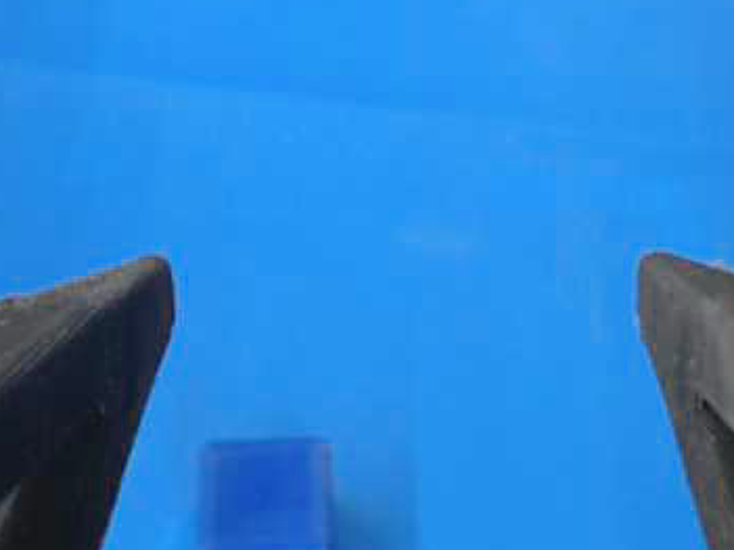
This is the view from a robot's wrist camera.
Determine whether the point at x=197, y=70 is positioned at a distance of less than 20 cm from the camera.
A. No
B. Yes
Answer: A
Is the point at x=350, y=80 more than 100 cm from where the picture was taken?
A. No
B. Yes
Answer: A
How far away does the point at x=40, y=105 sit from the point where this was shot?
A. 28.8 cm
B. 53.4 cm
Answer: B
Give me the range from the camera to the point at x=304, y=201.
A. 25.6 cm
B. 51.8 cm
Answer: B
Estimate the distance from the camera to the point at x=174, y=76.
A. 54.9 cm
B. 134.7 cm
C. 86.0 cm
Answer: A
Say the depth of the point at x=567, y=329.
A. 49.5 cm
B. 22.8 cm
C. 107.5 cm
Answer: A
